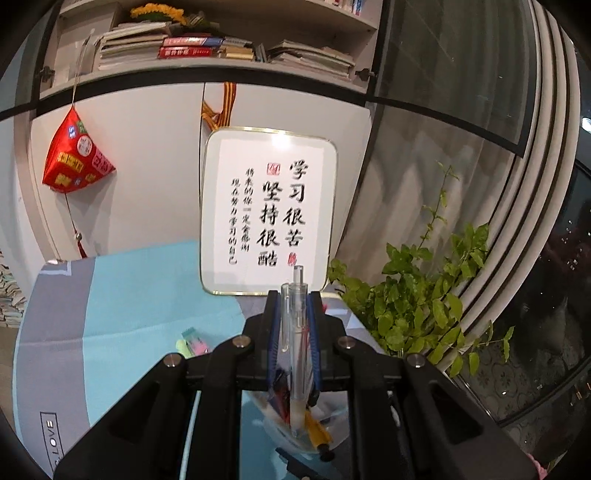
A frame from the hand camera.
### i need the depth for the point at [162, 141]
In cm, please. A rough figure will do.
43 centimetres, roughly.

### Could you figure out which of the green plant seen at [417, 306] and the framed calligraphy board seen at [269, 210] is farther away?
The green plant is the farther one.

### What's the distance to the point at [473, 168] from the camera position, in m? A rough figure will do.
Maybe 0.47 metres.

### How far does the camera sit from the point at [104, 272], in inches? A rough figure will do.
About 11 inches from the camera.

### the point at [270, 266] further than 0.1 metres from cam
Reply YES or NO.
YES

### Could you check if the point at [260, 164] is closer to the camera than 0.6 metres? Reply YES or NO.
YES

